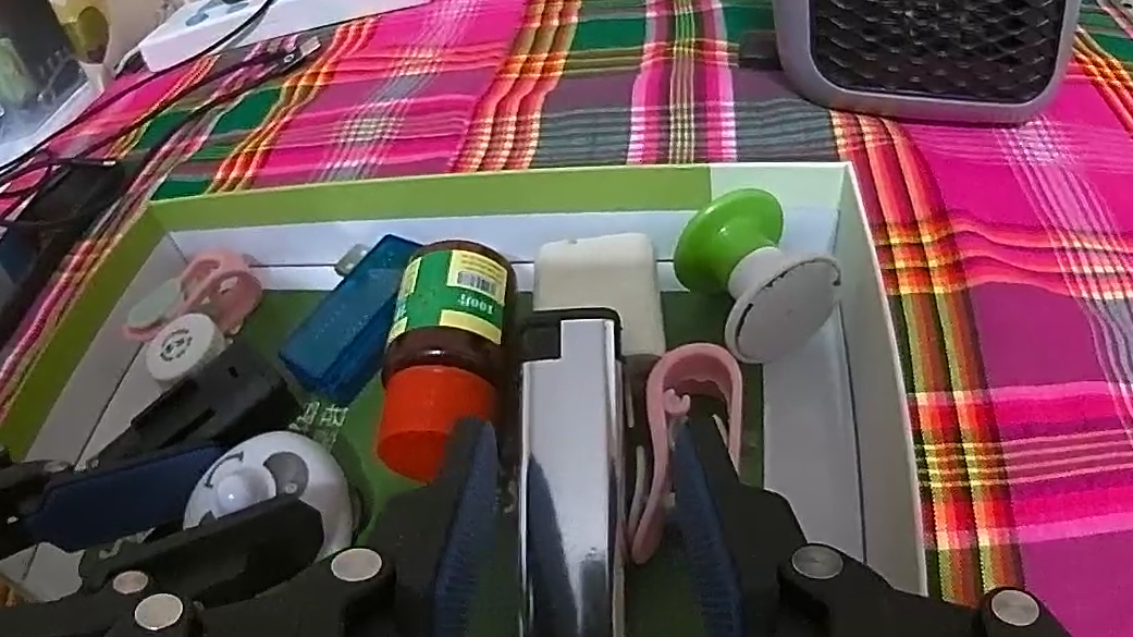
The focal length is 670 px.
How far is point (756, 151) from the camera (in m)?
0.23
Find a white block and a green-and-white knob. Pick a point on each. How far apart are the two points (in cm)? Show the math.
White block: pixel (595, 284), depth ≈ 16.6 cm
Green-and-white knob: pixel (748, 257), depth ≈ 15.7 cm
Difference in the image plane ≈ 3.7 cm
Depth difference = 16.6 - 15.7 = 0.9 cm
Distance = sqrt(difference in the image plane^2 + depth difference^2) = sqrt(3.7^2 + 0.9^2) = 3.8 cm
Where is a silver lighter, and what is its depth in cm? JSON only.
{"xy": [570, 497], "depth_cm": 12.6}
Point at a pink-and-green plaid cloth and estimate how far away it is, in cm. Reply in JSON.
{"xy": [1129, 322], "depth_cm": 14.8}
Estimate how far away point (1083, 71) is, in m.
0.24
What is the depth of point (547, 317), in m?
0.15
